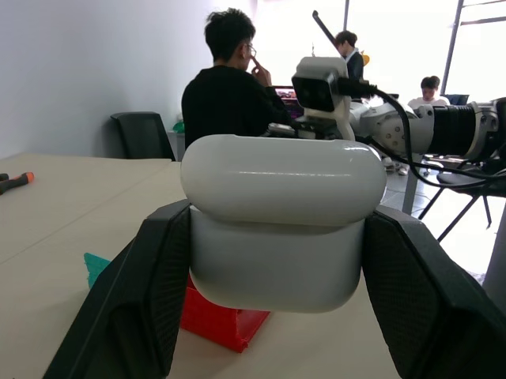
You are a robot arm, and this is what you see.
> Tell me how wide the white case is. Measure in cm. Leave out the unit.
4.7
